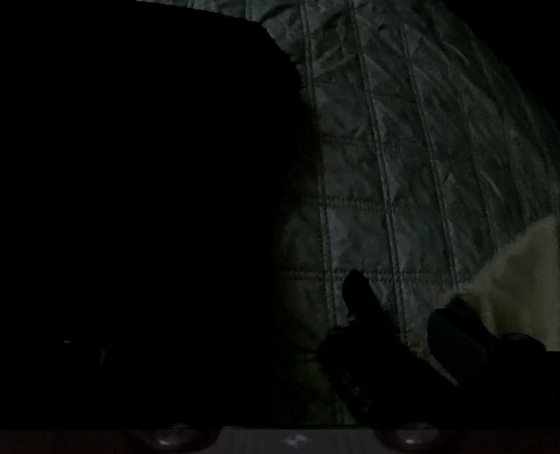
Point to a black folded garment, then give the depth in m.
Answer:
(103,184), 0.225 m

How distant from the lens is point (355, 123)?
31.4 centimetres

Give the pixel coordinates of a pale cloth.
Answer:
[525,277]

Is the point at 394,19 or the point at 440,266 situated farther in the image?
the point at 394,19

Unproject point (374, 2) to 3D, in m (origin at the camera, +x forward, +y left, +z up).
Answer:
(0.374, -0.097, 0.231)

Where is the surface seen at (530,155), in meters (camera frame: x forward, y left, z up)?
(0.364, -0.257, 0.071)

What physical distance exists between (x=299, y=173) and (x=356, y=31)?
0.170 meters

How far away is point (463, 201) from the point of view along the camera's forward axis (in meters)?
0.319

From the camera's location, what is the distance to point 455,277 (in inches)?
11.55

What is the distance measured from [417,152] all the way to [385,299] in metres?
0.128

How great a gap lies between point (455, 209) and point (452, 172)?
0.112 feet

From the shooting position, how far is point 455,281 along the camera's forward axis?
0.292 m

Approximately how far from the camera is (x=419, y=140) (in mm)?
327

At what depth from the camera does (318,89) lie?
317 mm

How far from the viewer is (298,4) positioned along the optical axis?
0.347m

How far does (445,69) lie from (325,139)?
17.2 centimetres

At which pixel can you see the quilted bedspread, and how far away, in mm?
(407, 107), 337 mm

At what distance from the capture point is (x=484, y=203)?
0.325 meters
